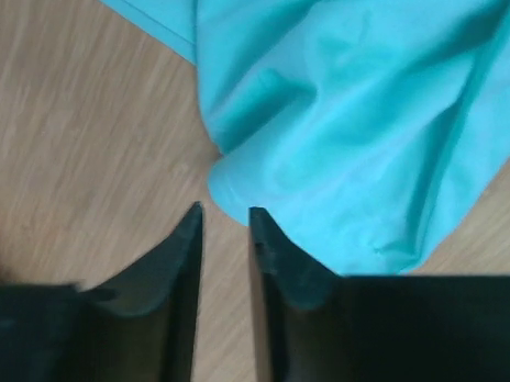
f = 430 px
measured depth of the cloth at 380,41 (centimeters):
20
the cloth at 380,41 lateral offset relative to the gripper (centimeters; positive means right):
+7
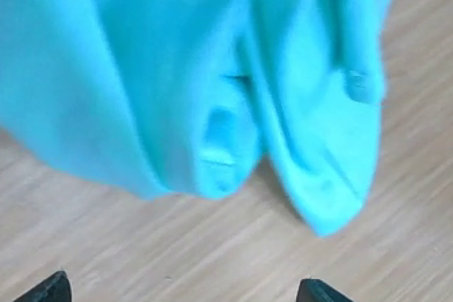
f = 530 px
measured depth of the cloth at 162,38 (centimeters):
17
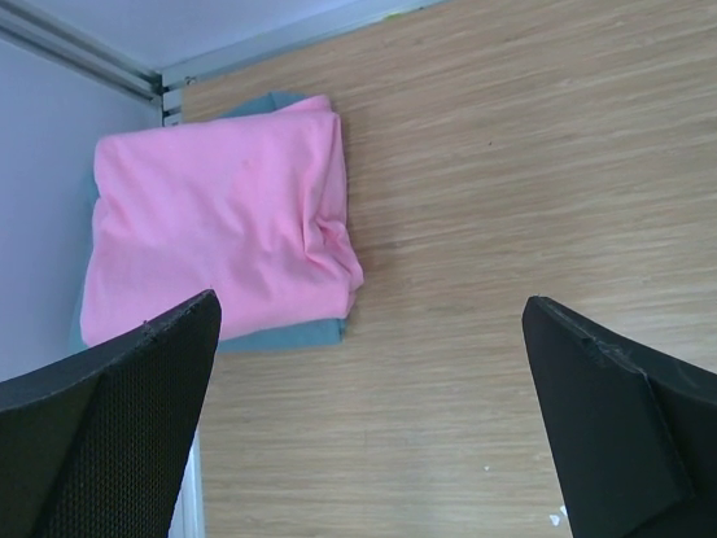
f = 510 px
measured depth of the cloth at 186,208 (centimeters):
42
